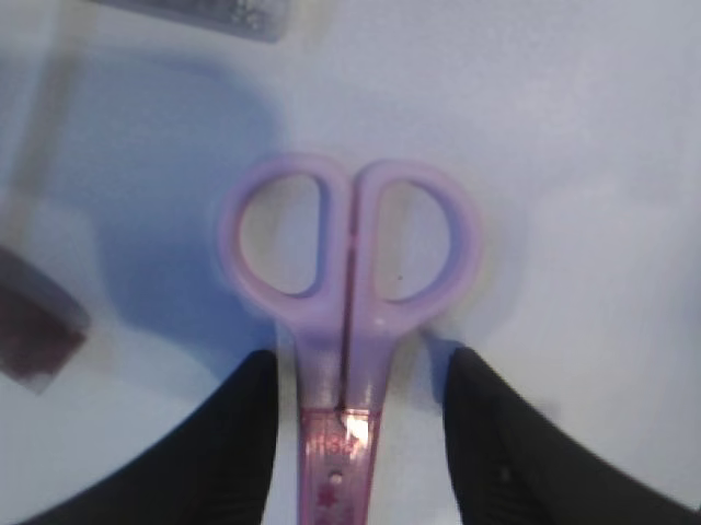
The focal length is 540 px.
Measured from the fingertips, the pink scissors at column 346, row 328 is 15 millimetres away.
